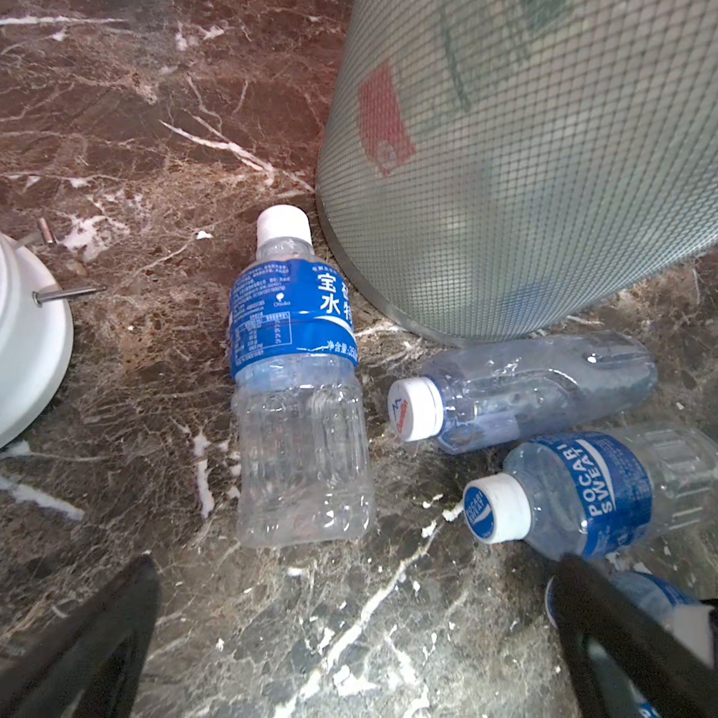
Quick check: does the Pocari bottle seen at x=598, y=489 need to move right to match the stationary gripper's horizontal position? (yes/no)
Answer: no
Alignment check: must the Chinese-lettered bottle seen at x=297, y=377 move left or right in the picture to be in line with the fixed gripper?
Answer: right
Judging by the photo, is the unlabelled bottle seen at x=524, y=392 left of the gripper fingertips or right of them?
Answer: right
Does pushing the gripper 220 mm ahead make its fingertips overshoot the Pocari bottle seen at x=598, y=489? (yes/no)
Answer: yes
The Pocari bottle seen at x=598, y=489 stays where it is. Does the Chinese-lettered bottle seen at x=297, y=377 need to move up or down in the image to get there?
Answer: down
Does a forward move of 55 mm leave the gripper's fingertips short of the unlabelled bottle seen at x=524, y=392? (yes/no)
Answer: yes
